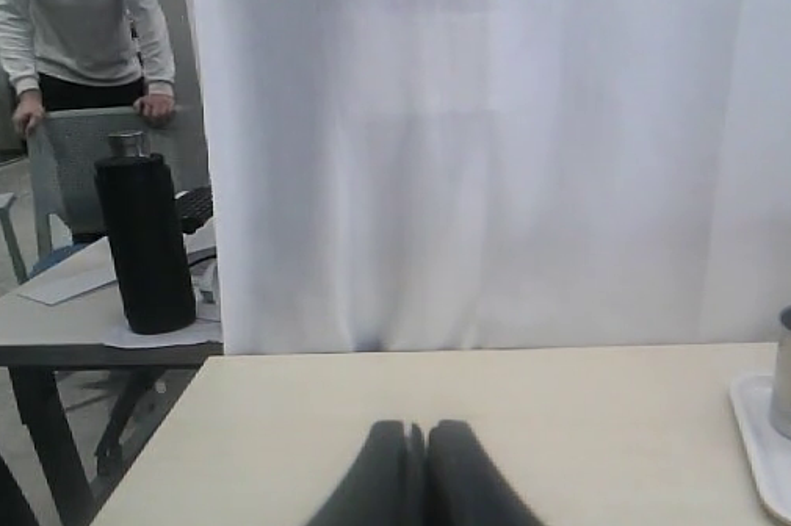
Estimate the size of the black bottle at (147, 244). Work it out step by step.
Real size ≈ 20.2 cm
Edge pixels: (123, 133), (167, 330)
Size in pixels = √((167 − 123)² + (330 − 133)²) = 202 px
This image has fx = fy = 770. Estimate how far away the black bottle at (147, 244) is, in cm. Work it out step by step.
Distance from the camera = focal length × real size / size in pixels = 770 × 20.2 / 202 = 77.0 cm
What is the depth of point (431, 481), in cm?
10.0
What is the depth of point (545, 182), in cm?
64.7
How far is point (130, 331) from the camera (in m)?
0.809
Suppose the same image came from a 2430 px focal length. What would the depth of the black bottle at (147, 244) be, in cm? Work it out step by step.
Distance from the camera = focal length × real size / size in pixels = 2430 × 20.2 / 202 = 243.0 cm
